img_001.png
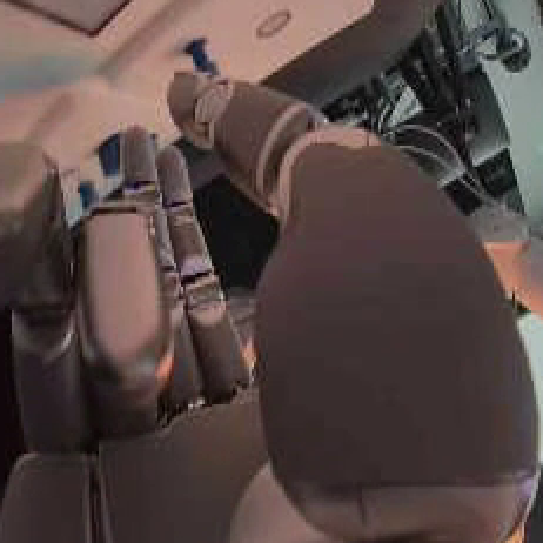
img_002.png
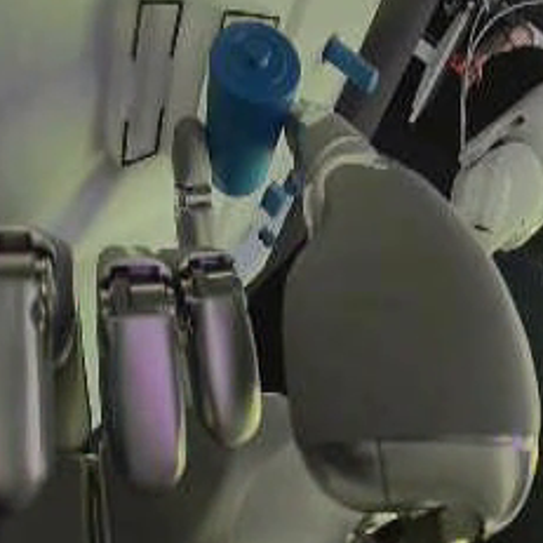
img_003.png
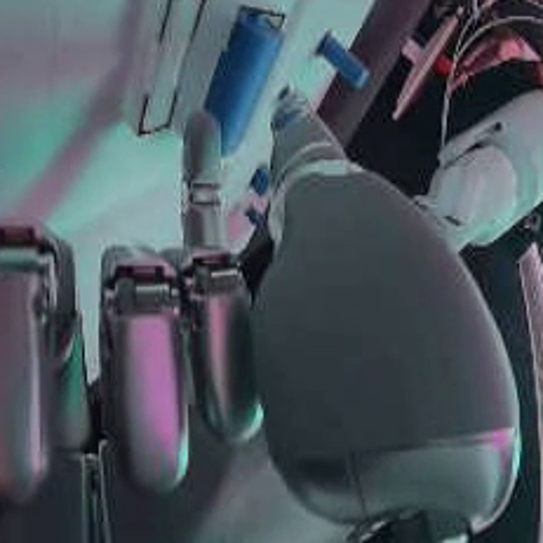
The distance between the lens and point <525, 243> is 2.215 meters.
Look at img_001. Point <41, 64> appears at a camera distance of 0.090 meters.
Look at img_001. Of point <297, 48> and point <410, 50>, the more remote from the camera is point <410, 50>.
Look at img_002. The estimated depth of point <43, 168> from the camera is 0.095 meters.
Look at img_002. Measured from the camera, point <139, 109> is 0.106 meters away.
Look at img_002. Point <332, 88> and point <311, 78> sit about 0.067 meters from each other.
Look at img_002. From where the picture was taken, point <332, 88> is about 0.284 meters away.
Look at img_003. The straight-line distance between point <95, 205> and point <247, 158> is 0.149 meters.
